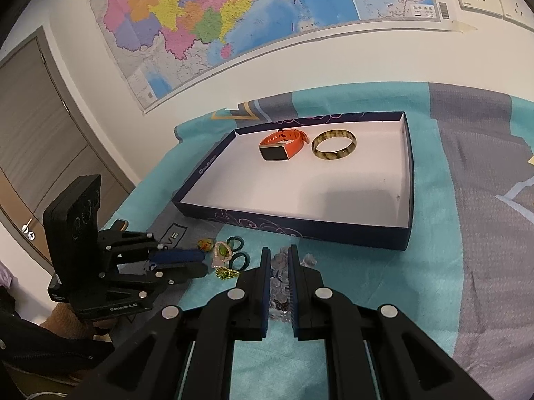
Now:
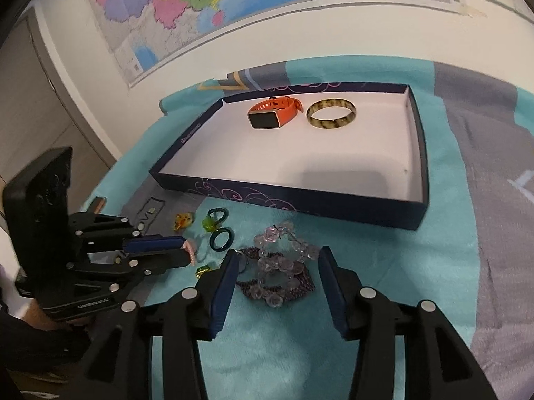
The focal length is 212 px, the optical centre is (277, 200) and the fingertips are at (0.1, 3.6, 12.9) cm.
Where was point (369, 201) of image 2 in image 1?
[363, 228]
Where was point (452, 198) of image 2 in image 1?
[440, 218]
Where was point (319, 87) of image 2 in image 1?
[322, 119]
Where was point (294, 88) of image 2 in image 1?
[300, 120]
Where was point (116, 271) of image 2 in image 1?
[143, 280]
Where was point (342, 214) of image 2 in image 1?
[340, 239]
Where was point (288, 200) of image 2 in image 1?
[295, 228]
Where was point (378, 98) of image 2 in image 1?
[376, 127]
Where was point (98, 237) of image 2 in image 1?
[126, 250]
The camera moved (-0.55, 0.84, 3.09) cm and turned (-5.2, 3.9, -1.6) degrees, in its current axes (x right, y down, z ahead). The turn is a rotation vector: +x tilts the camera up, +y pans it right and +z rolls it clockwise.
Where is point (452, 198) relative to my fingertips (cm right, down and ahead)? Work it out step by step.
In image 1: (440, 218)
Lens distortion: too large to triangulate
Depth by eye ≈ 12.7 cm
Right of the camera ≈ 14.0 cm
Down from the camera ≈ -0.2 cm
Offset = (right, down, depth) - fingertips = (14.0, -0.2, 12.7) - (0.1, 3.6, 12.9) = (13.9, -3.8, -0.2) cm
Is that point where the fingertips would close? no
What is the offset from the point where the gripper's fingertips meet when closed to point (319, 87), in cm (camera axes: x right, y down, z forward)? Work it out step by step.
In image 1: (322, 119)
Lens distortion: too large to triangulate
Depth by eye ≈ 25.0 cm
Right of the camera ≈ 5.6 cm
Down from the camera ≈ -15.2 cm
Offset = (right, down, depth) - fingertips = (5.6, -15.2, 25.0) - (0.1, 3.6, 12.9) = (5.5, -18.8, 12.1) cm
Is that point where the fingertips would close? no
